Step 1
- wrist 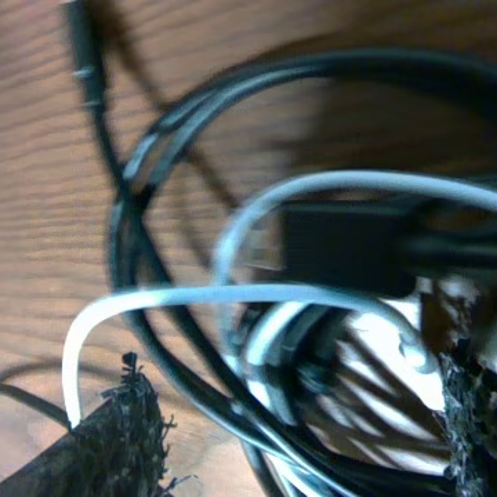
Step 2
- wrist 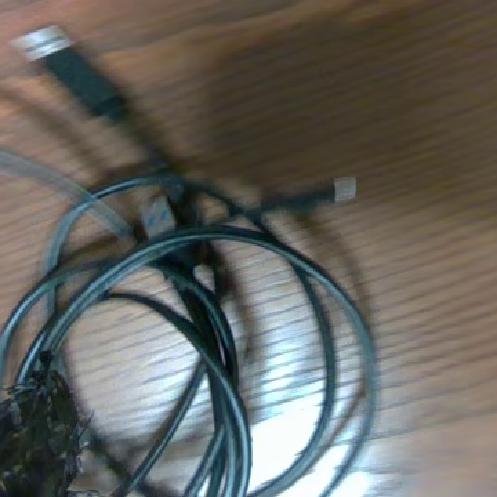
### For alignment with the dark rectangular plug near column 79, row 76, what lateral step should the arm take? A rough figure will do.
8 centimetres to the left, more or less.

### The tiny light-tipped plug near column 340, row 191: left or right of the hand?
The tiny light-tipped plug near column 340, row 191? right.

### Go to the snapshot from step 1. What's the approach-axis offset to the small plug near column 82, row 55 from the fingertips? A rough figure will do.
5 centimetres more.

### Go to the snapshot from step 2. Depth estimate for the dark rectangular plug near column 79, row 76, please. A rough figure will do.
17 centimetres from the camera.

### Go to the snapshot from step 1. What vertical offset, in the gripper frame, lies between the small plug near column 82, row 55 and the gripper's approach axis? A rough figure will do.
Jog 7 centimetres up.

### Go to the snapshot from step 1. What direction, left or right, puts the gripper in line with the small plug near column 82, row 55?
Pretty sure it's left.

